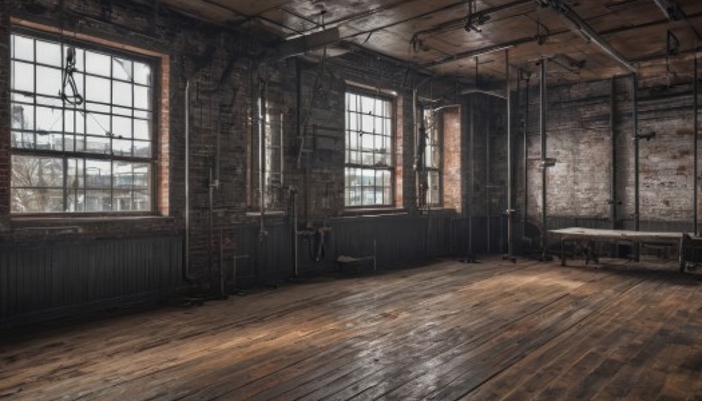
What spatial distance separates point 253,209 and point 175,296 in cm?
174

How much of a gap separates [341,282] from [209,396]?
13.9ft

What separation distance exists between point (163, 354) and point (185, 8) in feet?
14.1

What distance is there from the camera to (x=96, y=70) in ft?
19.0

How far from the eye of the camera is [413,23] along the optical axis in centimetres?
697

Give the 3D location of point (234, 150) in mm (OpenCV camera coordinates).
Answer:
(-1653, -714, 6980)

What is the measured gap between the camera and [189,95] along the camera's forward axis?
6.36 m

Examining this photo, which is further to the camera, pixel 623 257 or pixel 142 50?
pixel 623 257

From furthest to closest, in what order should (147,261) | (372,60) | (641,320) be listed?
(372,60) → (147,261) → (641,320)

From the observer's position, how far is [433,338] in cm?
442

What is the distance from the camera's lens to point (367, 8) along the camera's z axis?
250 inches

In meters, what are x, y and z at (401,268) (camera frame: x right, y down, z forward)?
(0.92, 1.22, 8.83)

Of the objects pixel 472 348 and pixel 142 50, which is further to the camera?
pixel 142 50

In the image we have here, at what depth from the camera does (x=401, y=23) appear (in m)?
6.98

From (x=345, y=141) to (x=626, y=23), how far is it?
185 inches

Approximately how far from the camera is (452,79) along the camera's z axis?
34.6 ft

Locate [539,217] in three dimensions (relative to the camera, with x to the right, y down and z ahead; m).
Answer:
(4.39, 0.39, 11.28)

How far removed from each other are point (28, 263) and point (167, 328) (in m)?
1.60

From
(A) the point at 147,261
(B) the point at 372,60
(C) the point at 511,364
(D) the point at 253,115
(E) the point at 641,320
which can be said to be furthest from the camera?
(B) the point at 372,60

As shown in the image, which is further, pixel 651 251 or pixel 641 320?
pixel 651 251

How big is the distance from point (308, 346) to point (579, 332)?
257 cm

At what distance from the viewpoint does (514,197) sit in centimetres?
1158

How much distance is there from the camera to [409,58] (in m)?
8.80
